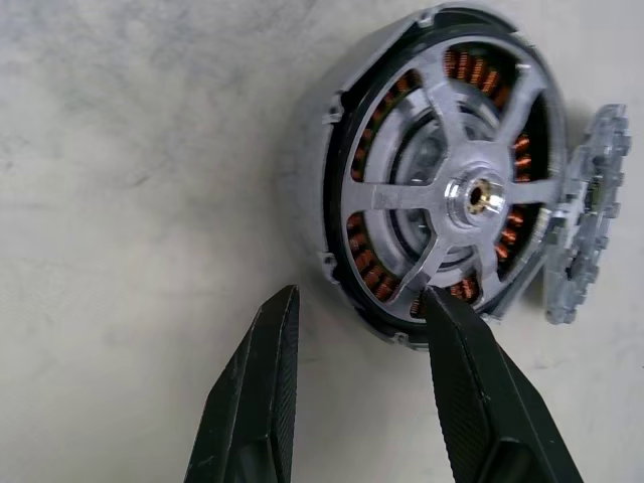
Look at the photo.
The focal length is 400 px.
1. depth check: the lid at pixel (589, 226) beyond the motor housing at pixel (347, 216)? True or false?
True.
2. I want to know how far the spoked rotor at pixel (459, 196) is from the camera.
Roughly 4.0 inches.
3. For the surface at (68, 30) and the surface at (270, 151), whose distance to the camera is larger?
The surface at (270, 151).
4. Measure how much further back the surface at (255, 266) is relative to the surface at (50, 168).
Roughly 0.9 inches.
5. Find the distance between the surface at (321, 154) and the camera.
Roughly 3.7 inches.
